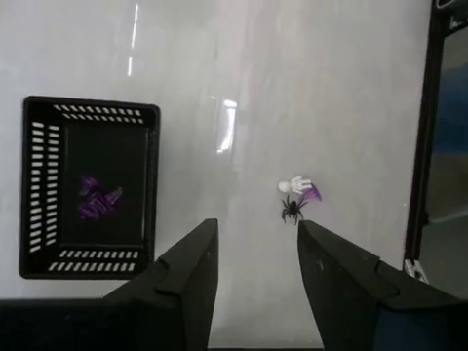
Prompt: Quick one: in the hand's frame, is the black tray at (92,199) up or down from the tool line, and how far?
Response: 7.3 centimeters down

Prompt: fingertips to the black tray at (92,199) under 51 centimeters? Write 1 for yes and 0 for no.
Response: 1

